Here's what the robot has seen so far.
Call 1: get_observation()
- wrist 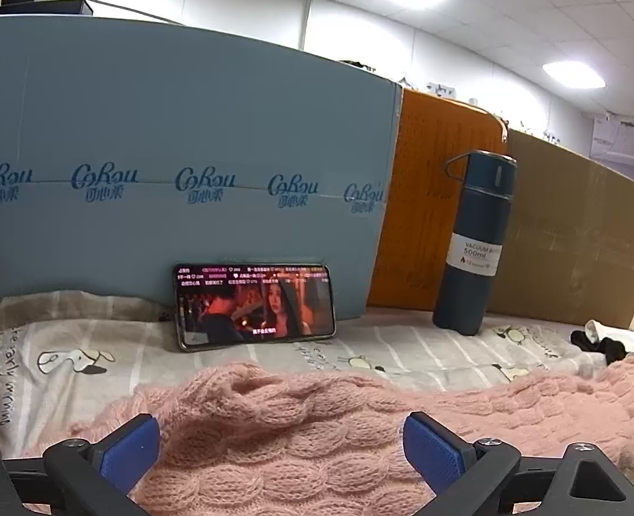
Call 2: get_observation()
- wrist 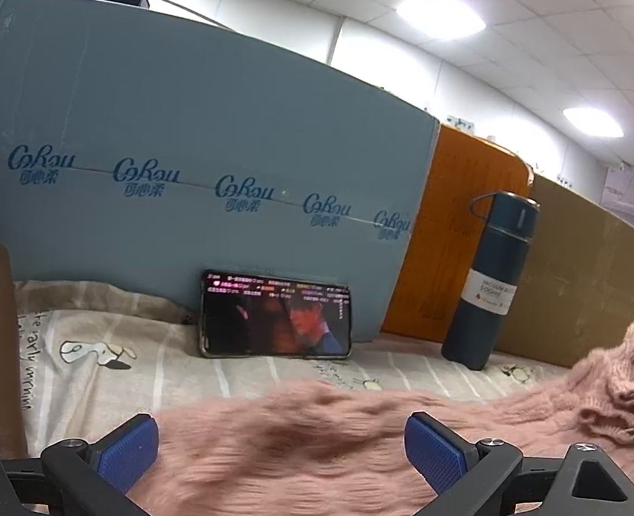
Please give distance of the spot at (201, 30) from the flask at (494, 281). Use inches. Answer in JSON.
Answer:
{"result_in": 16.4}
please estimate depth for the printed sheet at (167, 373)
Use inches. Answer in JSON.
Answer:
{"result_in": 10.9}
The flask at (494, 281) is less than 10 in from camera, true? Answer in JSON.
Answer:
{"result": false}
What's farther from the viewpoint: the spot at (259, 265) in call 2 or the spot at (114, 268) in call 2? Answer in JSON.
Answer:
{"result": "spot at (259, 265) in call 2"}
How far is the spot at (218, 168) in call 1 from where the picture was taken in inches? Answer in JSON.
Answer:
{"result_in": 14.1}
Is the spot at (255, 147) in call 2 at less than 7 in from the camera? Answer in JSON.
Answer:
{"result": false}
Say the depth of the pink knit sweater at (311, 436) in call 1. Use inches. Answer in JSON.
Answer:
{"result_in": 6.8}
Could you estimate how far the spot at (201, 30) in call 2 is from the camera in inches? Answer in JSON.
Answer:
{"result_in": 12.1}
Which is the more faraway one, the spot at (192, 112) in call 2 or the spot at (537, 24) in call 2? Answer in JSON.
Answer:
{"result": "spot at (537, 24) in call 2"}
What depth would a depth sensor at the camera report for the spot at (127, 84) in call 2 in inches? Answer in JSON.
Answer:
{"result_in": 11.4}
